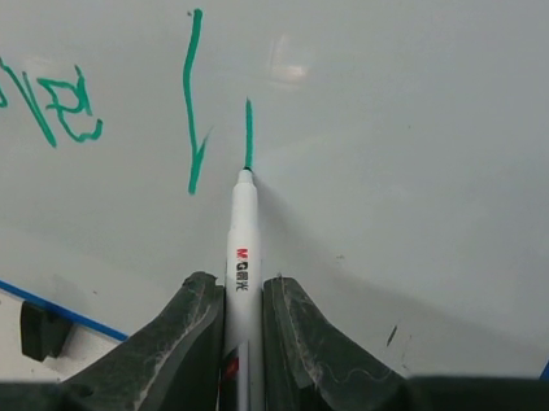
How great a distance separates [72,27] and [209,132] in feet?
0.190

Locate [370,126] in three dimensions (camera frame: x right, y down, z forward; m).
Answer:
(0.027, -0.022, 0.160)

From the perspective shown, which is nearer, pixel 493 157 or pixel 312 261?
pixel 493 157

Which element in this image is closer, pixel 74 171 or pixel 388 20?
pixel 388 20

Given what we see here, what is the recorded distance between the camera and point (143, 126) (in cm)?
19.5

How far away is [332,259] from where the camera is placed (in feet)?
0.631

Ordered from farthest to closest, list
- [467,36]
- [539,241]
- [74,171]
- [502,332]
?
[74,171]
[502,332]
[539,241]
[467,36]

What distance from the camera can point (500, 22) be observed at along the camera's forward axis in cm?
13.3

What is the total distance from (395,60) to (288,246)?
7.6 cm

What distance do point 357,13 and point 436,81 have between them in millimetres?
27

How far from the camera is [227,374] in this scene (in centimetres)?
11.3

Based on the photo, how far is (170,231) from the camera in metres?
0.218

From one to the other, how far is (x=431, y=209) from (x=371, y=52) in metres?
0.049

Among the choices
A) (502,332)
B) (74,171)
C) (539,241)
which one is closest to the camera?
(539,241)

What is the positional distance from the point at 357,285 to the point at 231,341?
8.4cm

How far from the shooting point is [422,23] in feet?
0.459

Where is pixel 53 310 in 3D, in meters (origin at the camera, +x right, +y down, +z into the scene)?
(-0.114, 0.055, 0.287)

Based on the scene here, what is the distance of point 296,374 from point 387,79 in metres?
0.096

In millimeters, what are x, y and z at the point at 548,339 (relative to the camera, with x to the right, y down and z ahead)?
(84, 41, 175)

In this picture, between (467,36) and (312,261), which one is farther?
(312,261)

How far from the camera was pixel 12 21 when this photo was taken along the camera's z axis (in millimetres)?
195

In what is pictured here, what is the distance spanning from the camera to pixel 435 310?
18.6 cm

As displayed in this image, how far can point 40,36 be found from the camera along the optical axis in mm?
193
